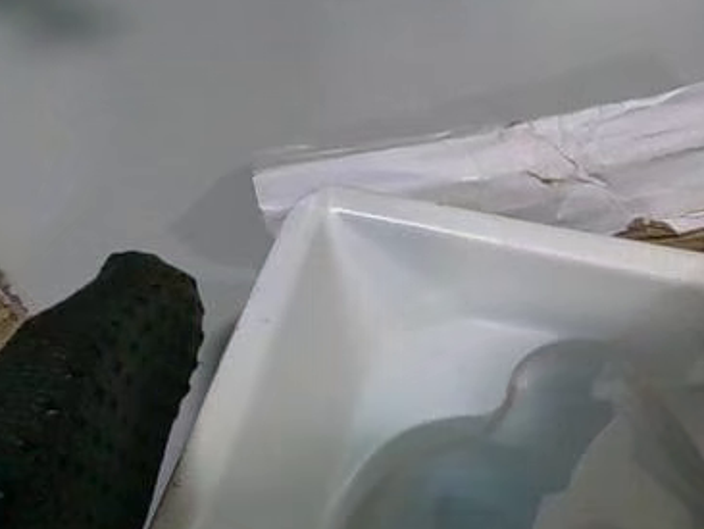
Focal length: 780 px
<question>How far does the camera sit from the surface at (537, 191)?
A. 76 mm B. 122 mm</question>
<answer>B</answer>
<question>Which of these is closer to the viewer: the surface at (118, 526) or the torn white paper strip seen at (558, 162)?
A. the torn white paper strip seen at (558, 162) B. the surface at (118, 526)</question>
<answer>B</answer>
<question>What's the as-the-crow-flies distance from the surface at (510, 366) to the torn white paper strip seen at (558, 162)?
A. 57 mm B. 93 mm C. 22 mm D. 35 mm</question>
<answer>D</answer>
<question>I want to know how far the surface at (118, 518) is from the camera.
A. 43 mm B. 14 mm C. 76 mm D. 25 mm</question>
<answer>C</answer>
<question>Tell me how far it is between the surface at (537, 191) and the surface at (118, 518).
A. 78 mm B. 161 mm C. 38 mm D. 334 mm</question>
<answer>A</answer>
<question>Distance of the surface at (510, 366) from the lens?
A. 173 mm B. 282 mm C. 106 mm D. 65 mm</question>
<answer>C</answer>
